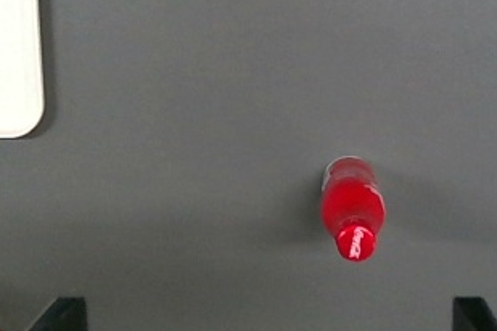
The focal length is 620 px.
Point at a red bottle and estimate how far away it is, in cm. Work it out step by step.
Position in the image: (354, 214)
Edges: (320, 208), (385, 208)
Apparent span = 385 - 320 = 65 px
Real span ≈ 5.1 cm
Distance from the camera = focal length × real span / apparent span = 620 × 5.1 / 65 = 48.6 cm
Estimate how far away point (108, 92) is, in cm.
61.5
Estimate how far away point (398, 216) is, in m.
0.617
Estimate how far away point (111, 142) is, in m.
0.620
